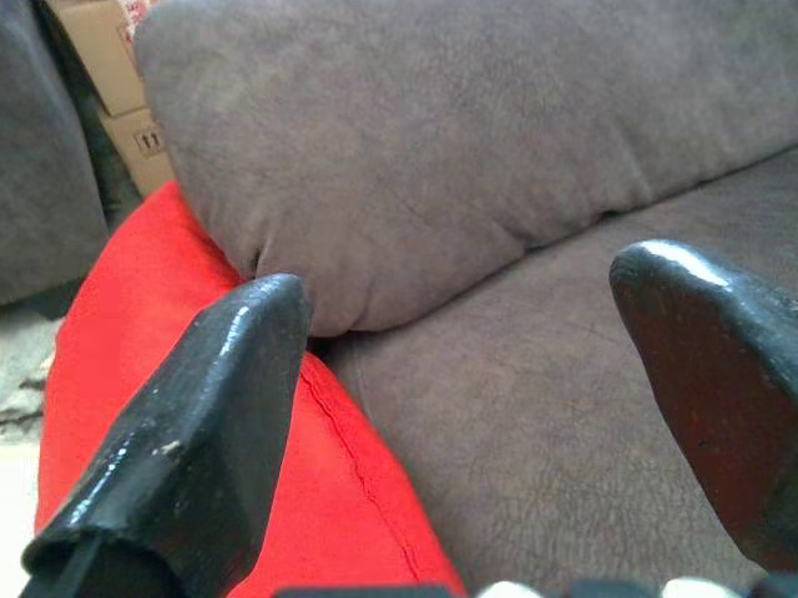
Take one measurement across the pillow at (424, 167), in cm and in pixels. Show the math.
True span ≈ 36.0 cm
Edges: (175, 167), (738, 167)
Span in the image = 738 - 175 = 563 px
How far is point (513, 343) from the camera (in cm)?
25.0
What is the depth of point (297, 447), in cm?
21.5
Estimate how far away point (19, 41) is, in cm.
66.1
